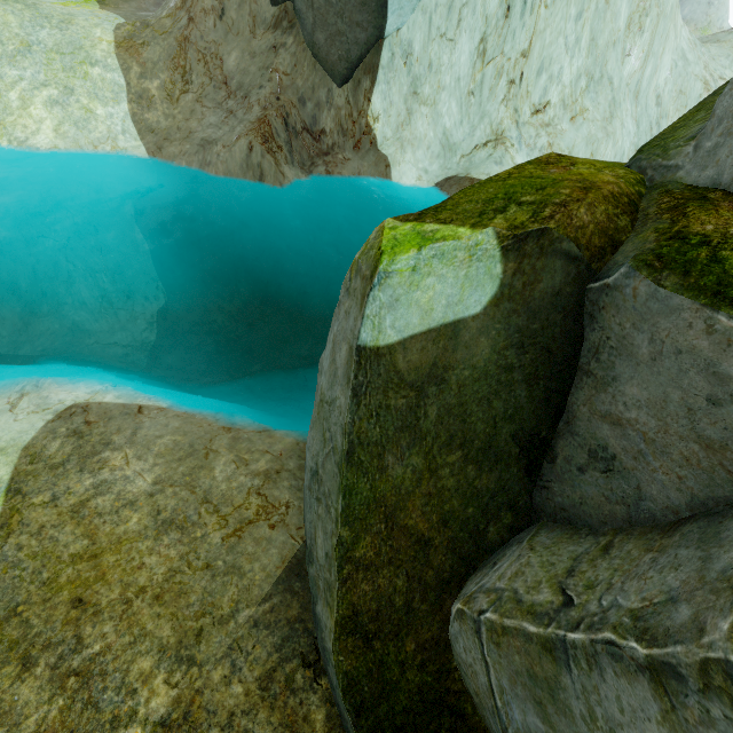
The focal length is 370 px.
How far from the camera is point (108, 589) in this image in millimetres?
5598

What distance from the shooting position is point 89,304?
49.3 ft

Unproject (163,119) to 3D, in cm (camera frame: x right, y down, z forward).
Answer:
(-890, -1081, 1605)

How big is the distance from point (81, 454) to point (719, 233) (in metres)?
9.40

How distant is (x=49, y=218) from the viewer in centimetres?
1455

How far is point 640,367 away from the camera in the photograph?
301 cm

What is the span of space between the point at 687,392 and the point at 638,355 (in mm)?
443

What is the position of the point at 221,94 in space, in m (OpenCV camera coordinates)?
(-6.35, -11.92, 16.06)

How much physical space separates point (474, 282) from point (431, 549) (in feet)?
10.6

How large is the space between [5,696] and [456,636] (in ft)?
19.5

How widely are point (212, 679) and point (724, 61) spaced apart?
40706 mm

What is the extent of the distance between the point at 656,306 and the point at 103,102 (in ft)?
70.5

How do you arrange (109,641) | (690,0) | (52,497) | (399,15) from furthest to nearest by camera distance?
(690,0), (399,15), (52,497), (109,641)

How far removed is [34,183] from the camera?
47.8ft

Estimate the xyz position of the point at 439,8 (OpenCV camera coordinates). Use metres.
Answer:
(3.04, -14.95, 15.31)

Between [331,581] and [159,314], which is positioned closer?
[331,581]

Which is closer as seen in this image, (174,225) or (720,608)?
(720,608)

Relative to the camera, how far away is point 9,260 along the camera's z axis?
14203 mm

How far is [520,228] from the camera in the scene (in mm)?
3570

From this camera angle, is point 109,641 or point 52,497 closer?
point 109,641

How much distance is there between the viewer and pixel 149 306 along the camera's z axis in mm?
15805

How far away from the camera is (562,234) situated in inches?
135

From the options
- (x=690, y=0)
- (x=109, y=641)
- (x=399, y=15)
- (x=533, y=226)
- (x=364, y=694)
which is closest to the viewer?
(x=533, y=226)
